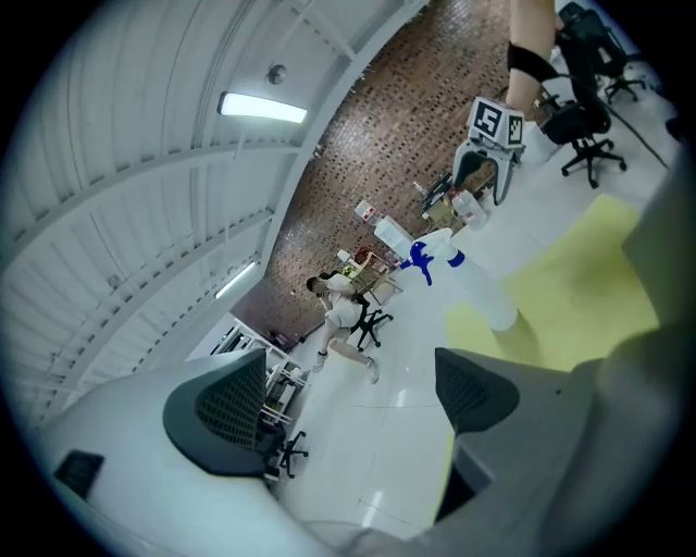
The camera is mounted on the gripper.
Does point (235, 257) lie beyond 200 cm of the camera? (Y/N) Y.
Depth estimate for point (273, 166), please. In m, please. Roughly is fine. 2.39 m.
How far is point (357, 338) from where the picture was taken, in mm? 2594 mm.
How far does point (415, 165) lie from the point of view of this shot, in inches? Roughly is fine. 79 in.
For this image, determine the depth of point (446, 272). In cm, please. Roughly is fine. 180 cm.
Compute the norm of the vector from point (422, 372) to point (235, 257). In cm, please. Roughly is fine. 397 cm.
